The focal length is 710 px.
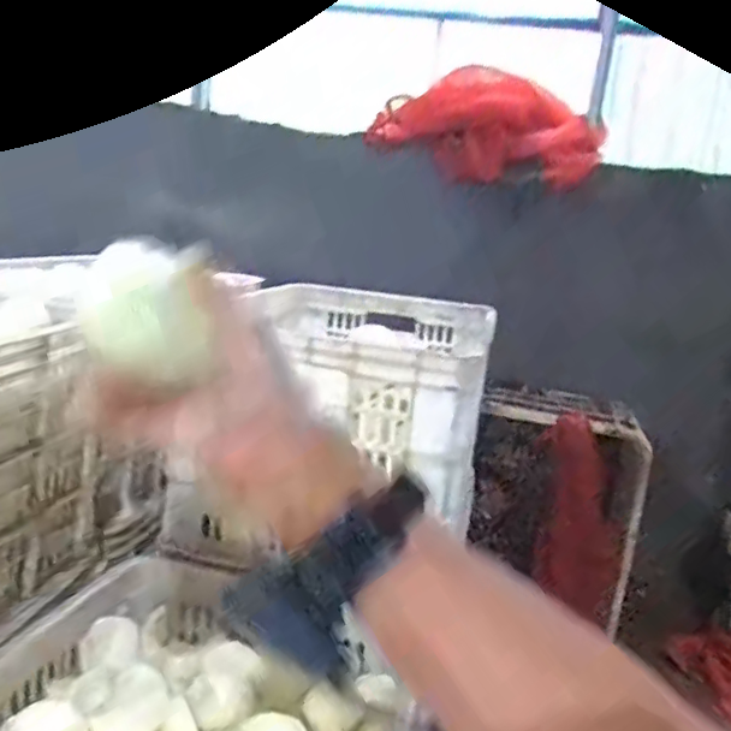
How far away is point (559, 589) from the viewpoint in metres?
1.484

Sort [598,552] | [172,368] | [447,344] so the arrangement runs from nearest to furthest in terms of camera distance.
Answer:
[172,368] < [447,344] < [598,552]

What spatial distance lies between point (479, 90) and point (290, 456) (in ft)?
4.031

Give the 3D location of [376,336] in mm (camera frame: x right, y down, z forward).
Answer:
(17, -44, 1055)

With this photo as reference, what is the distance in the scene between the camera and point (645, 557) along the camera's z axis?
1.219 metres

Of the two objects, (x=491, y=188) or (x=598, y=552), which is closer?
(x=598, y=552)

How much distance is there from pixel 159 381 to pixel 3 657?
411mm

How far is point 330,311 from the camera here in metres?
1.190

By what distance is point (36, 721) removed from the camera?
55.3 cm

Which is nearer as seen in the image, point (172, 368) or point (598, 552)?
point (172, 368)

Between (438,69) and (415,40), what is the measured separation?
0.092 metres

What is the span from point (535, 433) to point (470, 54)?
2.879ft

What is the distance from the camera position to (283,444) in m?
0.353

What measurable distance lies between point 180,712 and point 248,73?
176.8 cm

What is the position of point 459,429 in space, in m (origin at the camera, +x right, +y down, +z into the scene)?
(0.097, 0.066, 0.732)

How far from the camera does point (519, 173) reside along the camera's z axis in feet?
4.847

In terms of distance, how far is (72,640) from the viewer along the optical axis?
69.0 cm

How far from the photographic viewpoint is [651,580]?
1.219 metres

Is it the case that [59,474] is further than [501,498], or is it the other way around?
[501,498]

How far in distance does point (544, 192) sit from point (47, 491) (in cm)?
114.1

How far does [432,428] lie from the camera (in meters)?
0.711

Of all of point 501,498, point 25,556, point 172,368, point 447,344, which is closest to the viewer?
point 172,368

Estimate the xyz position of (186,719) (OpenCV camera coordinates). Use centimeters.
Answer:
(-14.9, 29.5, 59.4)
